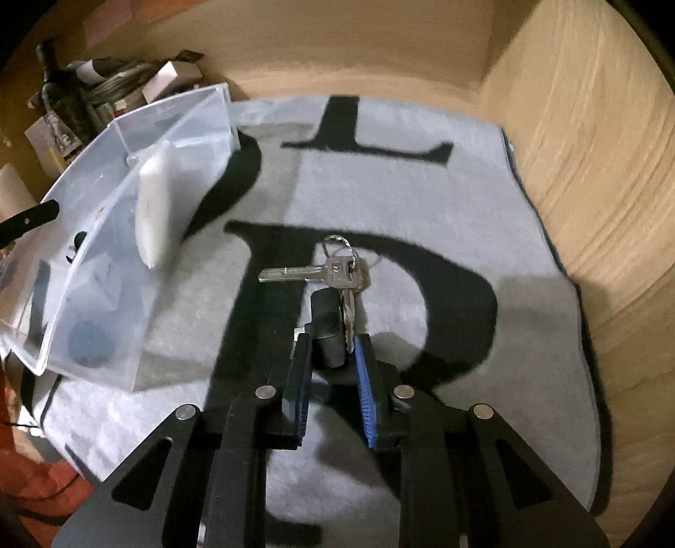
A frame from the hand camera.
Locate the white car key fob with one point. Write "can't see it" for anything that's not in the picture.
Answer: can't see it
At which pixel can you see the black fob, and how far away, in millimetres? Write "can't see it" for anything that's not in the picture.
Answer: x=327, y=325, 128 mm
Is the spot at x=404, y=308 nearer to the point the photo was taken from than the grey mat located at x=422, y=202? Write "can't see it" for anything that's not in the picture.
Answer: Yes.
